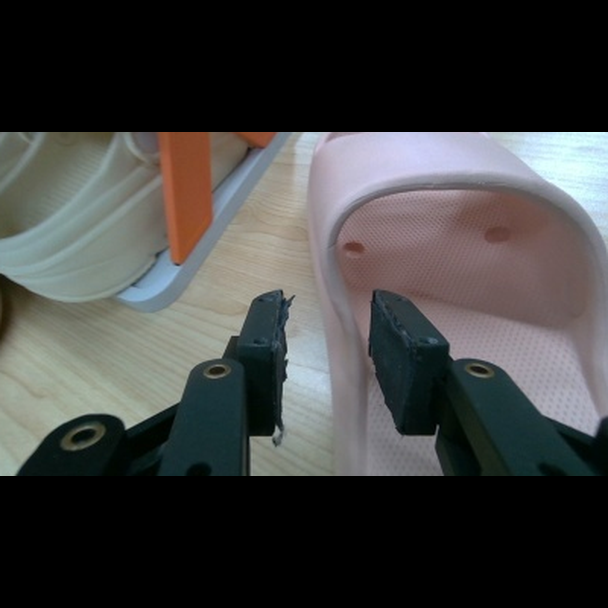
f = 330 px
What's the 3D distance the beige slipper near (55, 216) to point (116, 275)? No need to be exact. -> 41 millimetres
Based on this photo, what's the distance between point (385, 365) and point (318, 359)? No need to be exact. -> 72 millimetres
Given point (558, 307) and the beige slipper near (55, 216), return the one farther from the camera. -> the beige slipper near (55, 216)
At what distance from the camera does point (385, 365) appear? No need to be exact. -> 91 millimetres
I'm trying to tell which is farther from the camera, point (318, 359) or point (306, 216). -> point (306, 216)
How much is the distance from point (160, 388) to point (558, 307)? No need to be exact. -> 185 millimetres
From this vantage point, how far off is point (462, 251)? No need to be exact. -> 162 millimetres
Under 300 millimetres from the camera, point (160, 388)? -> yes
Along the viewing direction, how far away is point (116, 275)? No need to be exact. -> 185 millimetres
